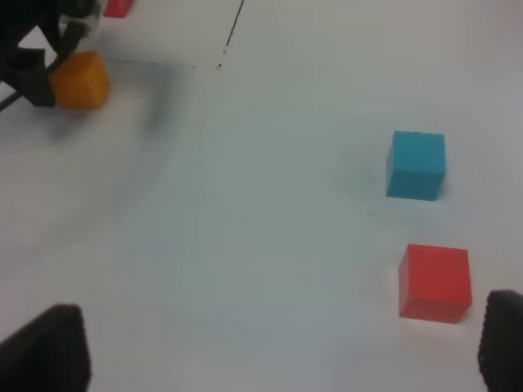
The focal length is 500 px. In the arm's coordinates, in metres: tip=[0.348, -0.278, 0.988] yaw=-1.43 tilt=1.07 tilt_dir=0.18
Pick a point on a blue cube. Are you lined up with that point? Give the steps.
Blue cube: pixel (417, 166)
Where the gripper would land if lowered vertically: below the image
Gap right in the image ≈ 0.115 m
Gap up in the image ≈ 0.212 m
Image right, in the arm's axes = (cos(yaw), sin(yaw)) = (cos(-1.43), sin(-1.43)) = (0.140, -0.990)
Image up, in the arm's axes = (-sin(yaw), cos(yaw)) = (0.990, 0.140)
Move = gap right × image right + gap up × image up = 0.115 × (0.140, -0.990) + 0.212 × (0.990, 0.140) = (0.226, -0.084) m
New position = tip + move = (0.348, -0.278) + (0.226, -0.084) = (0.574, -0.362) m
Length of the move = √(0.226² + (-0.084)²) = 0.241 m
Lined up (within 0.02 m)? 0.241 ≥ 0.02, so no
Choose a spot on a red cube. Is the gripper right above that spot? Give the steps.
Red cube: pixel (435, 282)
Where the gripper would land if lowered vertically: below the image
Gap right in the image ≈ 0.107 m
Gap up in the image ≈ 0.111 m
Image right, in the arm's axes = (cos(yaw), sin(yaw)) = (cos(-1.43), sin(-1.43)) = (0.140, -0.990)
Image up, in the arm's axes = (-sin(yaw), cos(yaw)) = (0.990, 0.140)
Move = gap right × image right + gap up × image up = 0.107 × (0.140, -0.990) + 0.111 × (0.990, 0.140) = (0.125, -0.090) m
New position = tip + move = (0.348, -0.278) + (0.125, -0.090) = (0.473, -0.368) m
Length of the move = √(0.125² + (-0.090)²) = 0.154 m
Lined up (within 0.02 m)? 0.154 ≥ 0.02, so no
